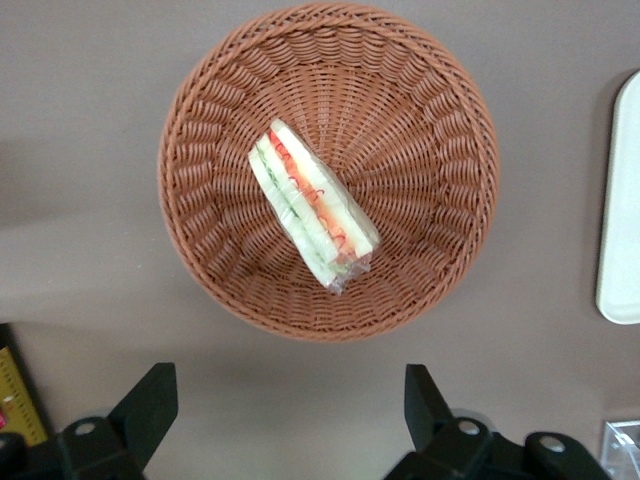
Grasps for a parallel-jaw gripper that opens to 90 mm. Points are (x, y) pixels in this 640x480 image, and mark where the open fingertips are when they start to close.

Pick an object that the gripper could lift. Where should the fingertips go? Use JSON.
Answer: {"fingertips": [[281, 261], [372, 191]]}

